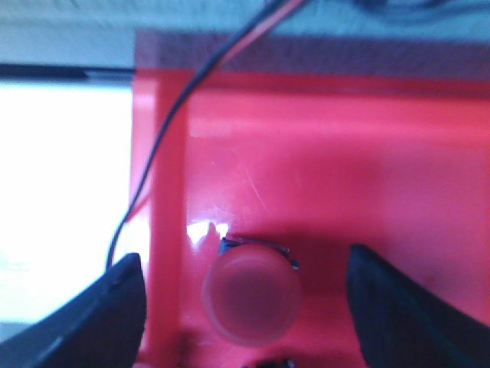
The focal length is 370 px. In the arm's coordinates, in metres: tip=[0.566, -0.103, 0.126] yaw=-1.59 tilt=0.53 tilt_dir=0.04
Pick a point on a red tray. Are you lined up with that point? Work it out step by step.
Red tray: at (315, 165)
Going straight down, the gripper lands at: (252, 272)
Gap right in the picture ≈ 0.035 m
Gap up in the picture ≈ 0.051 m
Picture right, in the arm's axes = (cos(yaw), sin(yaw)) = (cos(-1.59), sin(-1.59)) = (-0.019, -1.000)
Picture up, in the arm's axes = (-sin(yaw), cos(yaw)) = (1.000, -0.019)
Move = gap right × picture right + gap up × picture up = 0.035 × (-0.019, -1.000) + 0.051 × (1.000, -0.019) = (0.050, -0.036) m
Target = tip + move = (0.566, -0.103) + (0.050, -0.036) = (0.616, -0.139) m
Length of the move = √(0.050² + (-0.036)²) = 0.062 m
Lined up (within 0.02 m)? 0.062 ≥ 0.02, so no
